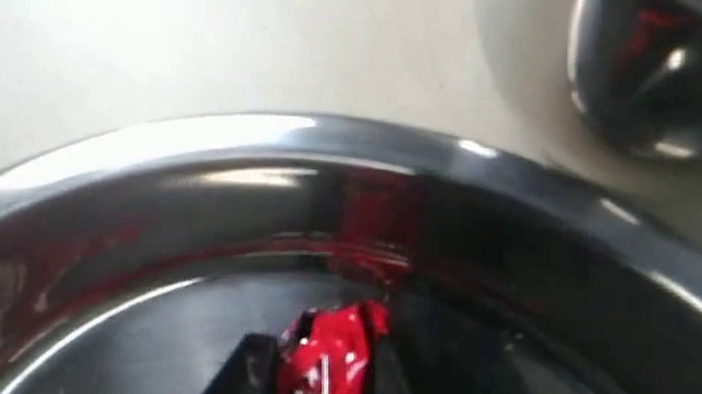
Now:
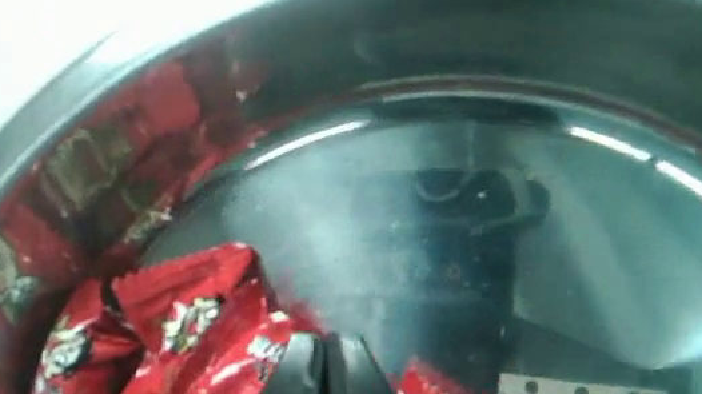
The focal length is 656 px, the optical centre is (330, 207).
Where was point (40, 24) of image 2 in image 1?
out of view
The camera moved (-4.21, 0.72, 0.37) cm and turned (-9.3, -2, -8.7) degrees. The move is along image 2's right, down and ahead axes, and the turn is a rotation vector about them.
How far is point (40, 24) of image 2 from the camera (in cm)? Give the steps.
In image 1: out of view, so can't triangulate
Depth by eye ≈ 16.0 cm
